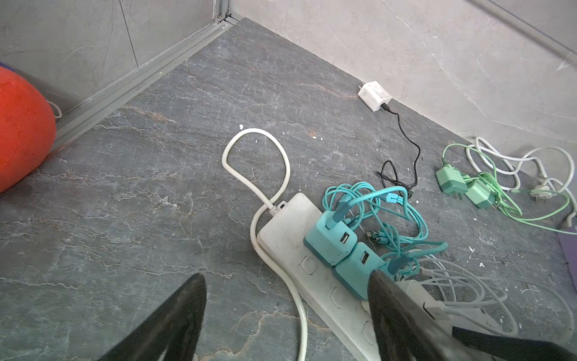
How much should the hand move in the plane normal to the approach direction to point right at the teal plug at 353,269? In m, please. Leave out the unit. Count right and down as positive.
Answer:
(+0.064, +0.078)
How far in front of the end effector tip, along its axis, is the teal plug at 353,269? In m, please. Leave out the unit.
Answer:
0.071
